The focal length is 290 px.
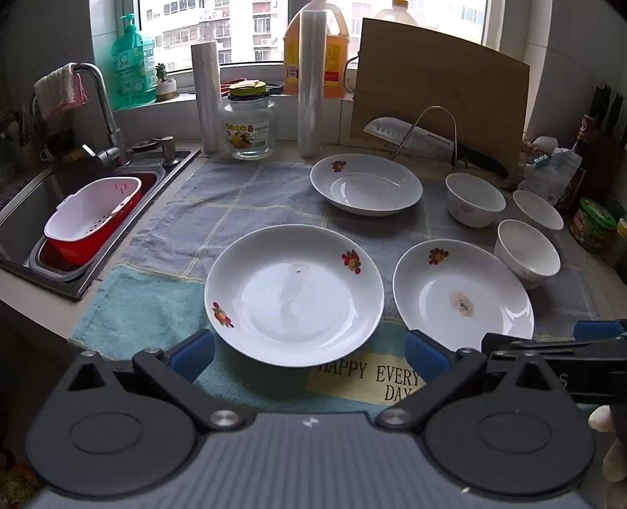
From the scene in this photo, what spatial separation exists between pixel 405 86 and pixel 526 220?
0.997 ft

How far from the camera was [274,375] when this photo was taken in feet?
0.79

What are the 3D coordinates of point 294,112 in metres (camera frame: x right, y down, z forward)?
(-0.037, -0.309, 0.554)

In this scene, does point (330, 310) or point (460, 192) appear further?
point (460, 192)

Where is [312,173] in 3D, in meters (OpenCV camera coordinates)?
(0.001, -0.133, 0.433)

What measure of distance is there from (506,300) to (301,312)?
9.53 inches

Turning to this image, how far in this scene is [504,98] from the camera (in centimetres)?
39.5

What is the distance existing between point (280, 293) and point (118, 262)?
0.23 metres

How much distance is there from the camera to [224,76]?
1.944ft

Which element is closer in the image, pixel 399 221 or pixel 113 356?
pixel 113 356

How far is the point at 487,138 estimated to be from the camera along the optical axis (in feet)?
1.44

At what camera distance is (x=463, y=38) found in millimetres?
484

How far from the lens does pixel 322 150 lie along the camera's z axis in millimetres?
563

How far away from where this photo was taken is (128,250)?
34.2 centimetres

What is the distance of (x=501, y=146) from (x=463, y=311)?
364 millimetres

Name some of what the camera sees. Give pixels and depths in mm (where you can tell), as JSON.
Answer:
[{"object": "sink", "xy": [24, 204]}, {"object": "red-and-white strainer basket", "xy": [92, 219], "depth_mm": 458}, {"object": "cutting board", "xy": [439, 90], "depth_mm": 417}, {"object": "glass jar", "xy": [250, 120]}, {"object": "brown stain", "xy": [463, 298], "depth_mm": 306}]

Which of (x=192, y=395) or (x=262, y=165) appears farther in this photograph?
(x=262, y=165)

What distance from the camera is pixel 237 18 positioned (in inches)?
20.89
